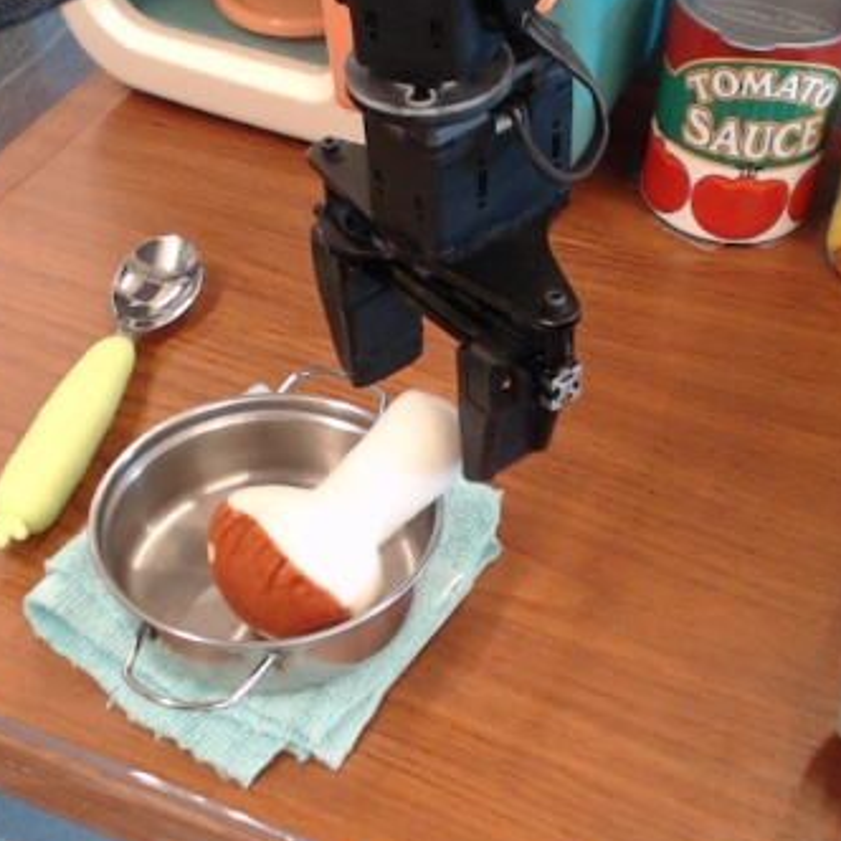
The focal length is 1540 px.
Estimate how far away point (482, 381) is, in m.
0.39
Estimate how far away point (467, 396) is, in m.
0.40
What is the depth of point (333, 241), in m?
0.42
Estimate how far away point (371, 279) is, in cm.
42.9
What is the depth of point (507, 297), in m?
0.37
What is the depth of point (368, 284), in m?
0.43
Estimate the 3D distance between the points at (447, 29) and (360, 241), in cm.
8.9
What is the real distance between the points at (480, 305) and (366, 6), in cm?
8.4
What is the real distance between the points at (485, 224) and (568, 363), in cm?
4.1
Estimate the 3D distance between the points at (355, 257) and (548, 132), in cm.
6.8
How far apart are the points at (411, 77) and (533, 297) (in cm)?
5.9
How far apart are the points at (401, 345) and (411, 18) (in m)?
0.13
